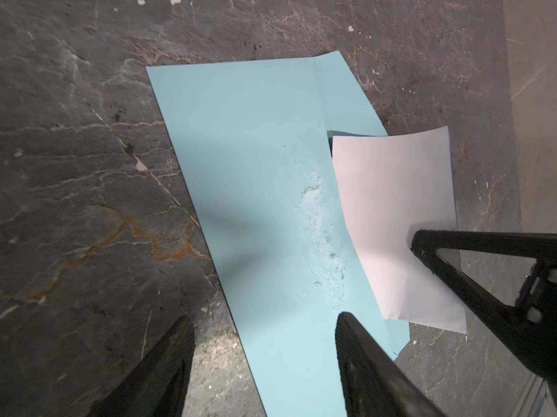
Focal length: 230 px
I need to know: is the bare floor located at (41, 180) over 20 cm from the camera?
No
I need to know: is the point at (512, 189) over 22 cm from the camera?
Yes
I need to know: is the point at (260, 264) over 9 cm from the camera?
Yes
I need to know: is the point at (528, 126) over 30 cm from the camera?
Yes
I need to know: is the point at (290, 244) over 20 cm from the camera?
No
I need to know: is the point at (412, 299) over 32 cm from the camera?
No
